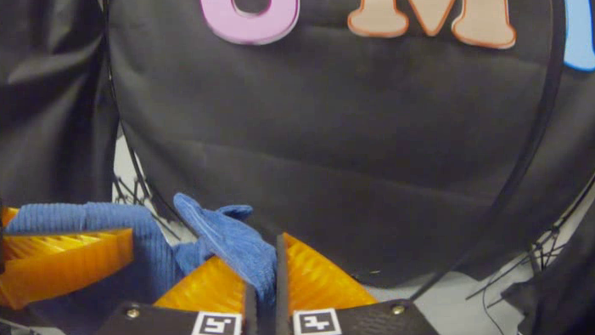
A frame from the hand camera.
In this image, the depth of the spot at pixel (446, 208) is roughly 64.4 centimeters.
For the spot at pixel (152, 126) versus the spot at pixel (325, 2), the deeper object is the spot at pixel (152, 126).
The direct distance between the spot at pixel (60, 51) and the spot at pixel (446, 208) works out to 114.4 centimeters.
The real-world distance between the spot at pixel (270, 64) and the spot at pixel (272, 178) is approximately 33.0 centimeters.
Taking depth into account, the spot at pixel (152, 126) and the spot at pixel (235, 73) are 33.3 centimeters apart.
